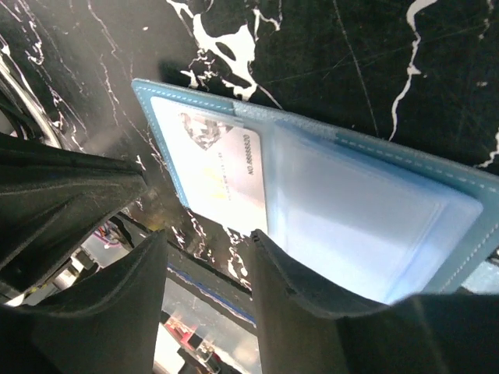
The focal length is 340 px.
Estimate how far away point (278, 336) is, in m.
0.092
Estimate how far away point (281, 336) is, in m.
0.089
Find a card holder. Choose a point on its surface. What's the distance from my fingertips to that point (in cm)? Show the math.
Where the fingertips would meet: pixel (206, 233), depth ~ 14.9 cm
Card holder: pixel (391, 217), depth ~ 12.2 cm
Forward = object depth - fingertip depth = 12.2 - 14.9 = -2.7 cm
Right of the fingertips ~ 6.7 cm
Down from the fingertips ~ -0.9 cm
Straight-line distance = sqrt(forward**2 + right**2 + down**2) = sqrt((-2.7)**2 + 6.7**2 + (-0.9)**2) = 7.3 cm
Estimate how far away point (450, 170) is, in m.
0.099
